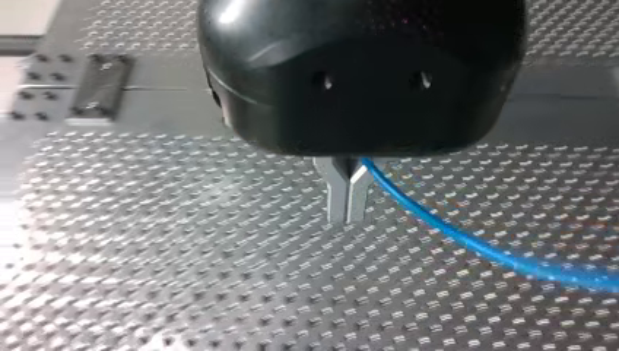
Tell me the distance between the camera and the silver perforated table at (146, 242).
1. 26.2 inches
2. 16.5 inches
2

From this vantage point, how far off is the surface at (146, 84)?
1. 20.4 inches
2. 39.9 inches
1

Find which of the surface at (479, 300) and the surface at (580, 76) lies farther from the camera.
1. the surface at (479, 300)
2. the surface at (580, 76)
2

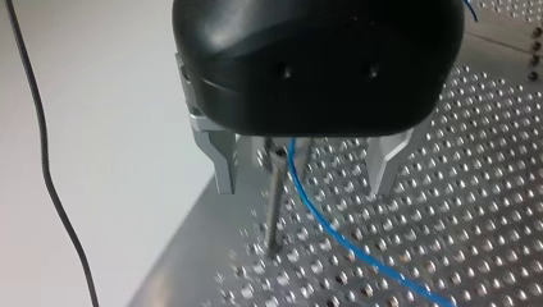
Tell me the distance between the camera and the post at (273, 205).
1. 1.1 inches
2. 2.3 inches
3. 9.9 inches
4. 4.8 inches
3

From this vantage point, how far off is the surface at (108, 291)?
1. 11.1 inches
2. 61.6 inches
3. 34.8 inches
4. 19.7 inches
1

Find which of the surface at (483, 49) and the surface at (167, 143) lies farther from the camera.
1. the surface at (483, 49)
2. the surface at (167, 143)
1

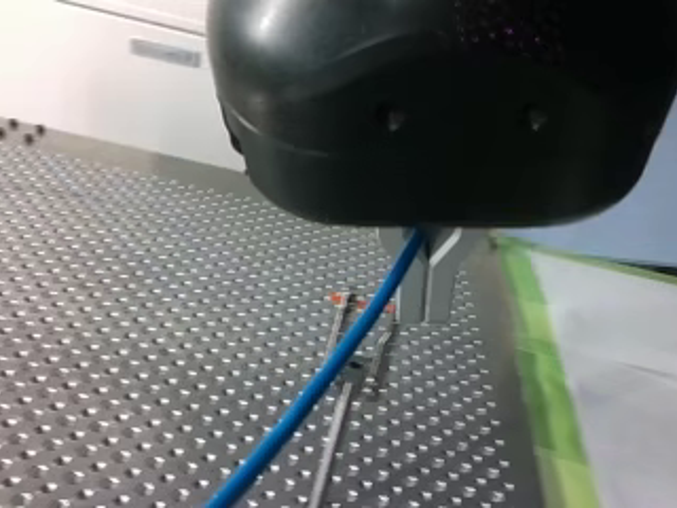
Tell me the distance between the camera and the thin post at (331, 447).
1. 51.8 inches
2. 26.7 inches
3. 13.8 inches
3

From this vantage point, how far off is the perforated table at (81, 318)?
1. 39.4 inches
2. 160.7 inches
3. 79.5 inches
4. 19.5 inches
4

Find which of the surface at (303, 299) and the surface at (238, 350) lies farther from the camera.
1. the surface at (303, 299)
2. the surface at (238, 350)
1

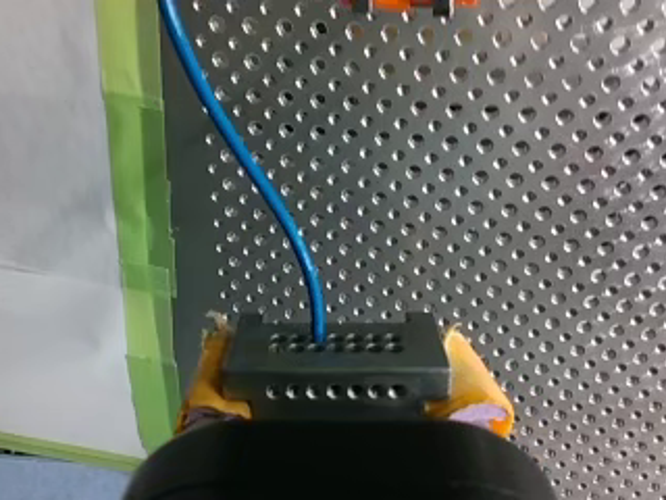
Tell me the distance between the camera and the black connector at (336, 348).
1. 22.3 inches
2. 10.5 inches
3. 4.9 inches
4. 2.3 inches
3

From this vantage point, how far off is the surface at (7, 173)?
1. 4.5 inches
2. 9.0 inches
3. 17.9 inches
3

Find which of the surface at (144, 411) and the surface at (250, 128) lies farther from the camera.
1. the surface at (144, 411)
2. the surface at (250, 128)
1

